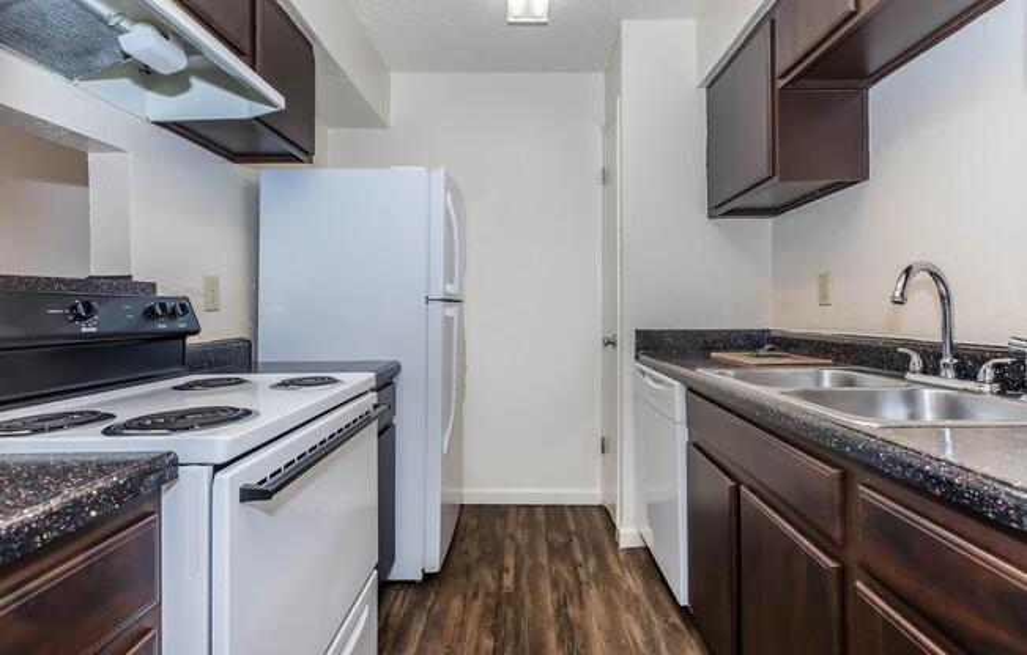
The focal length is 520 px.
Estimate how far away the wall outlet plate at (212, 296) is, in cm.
182.5
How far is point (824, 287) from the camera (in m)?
1.97
